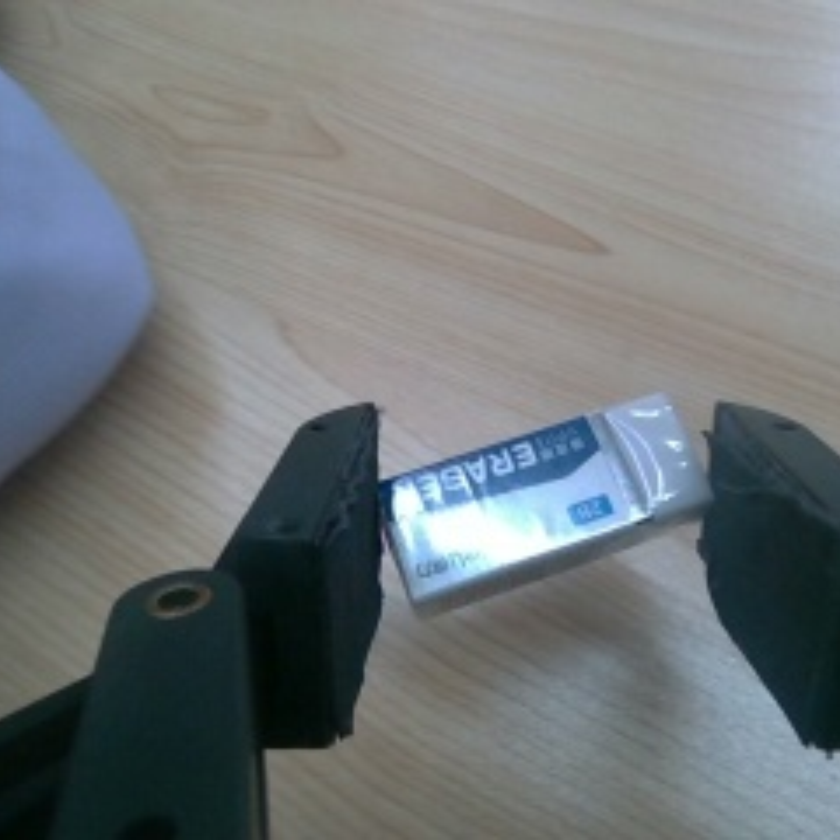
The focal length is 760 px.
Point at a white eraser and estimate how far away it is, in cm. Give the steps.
Position in the image: (554, 498)
Endpoints: (392, 552), (694, 452)
Apparent size = sqrt((694 - 392)^2 + (552 - 452)^2) = 318 px
Real size ≈ 4.0 cm
Depth = focal length * real size / apparent size = 760 * 4.0 / 318 = 9.6 cm
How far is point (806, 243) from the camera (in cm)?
17.2
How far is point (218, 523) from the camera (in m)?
0.147
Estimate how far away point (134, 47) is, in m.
0.215
